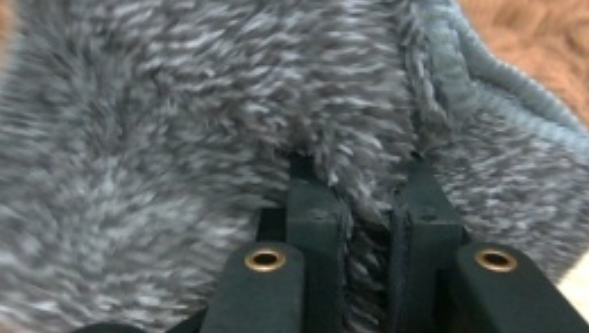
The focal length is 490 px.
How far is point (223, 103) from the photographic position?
0.095 metres

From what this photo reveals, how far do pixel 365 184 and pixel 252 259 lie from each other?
26mm

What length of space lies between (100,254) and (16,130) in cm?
3.4

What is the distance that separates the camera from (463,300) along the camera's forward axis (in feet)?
0.221

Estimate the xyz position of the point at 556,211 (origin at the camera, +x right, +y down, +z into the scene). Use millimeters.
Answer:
(55, 10, 102)

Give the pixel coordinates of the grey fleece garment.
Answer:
(173,69)

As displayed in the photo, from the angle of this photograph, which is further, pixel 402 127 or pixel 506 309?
pixel 402 127

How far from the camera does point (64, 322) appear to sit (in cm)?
10.4

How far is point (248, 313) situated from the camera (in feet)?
0.201

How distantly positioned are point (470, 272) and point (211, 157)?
0.179 feet

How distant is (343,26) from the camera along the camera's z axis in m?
0.090

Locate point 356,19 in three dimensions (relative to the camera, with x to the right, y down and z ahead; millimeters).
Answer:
(12, -27, 90)

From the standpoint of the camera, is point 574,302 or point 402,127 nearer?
point 402,127

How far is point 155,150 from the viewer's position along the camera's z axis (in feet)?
0.344

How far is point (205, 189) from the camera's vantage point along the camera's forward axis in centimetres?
10.1

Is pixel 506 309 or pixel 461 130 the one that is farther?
pixel 461 130

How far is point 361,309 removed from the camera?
9.0 cm

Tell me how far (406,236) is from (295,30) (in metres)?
0.042
